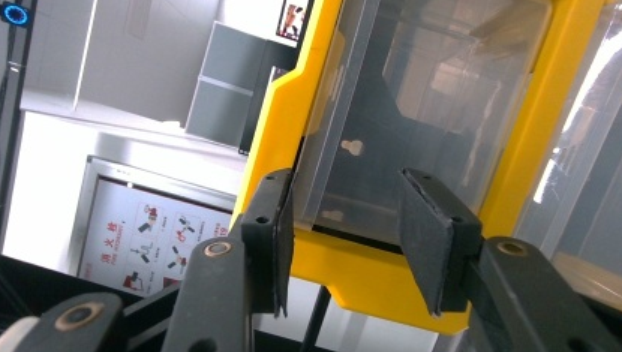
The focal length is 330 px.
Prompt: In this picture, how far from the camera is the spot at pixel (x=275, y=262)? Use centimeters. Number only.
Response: 7.3

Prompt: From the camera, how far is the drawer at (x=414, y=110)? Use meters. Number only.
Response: 0.133

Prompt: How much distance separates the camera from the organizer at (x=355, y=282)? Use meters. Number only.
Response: 0.128

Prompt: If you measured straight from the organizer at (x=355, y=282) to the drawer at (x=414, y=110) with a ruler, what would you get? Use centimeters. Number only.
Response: 7.4

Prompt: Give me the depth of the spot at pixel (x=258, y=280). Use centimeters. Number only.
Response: 7.4

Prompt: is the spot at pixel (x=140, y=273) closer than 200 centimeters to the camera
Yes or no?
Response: yes

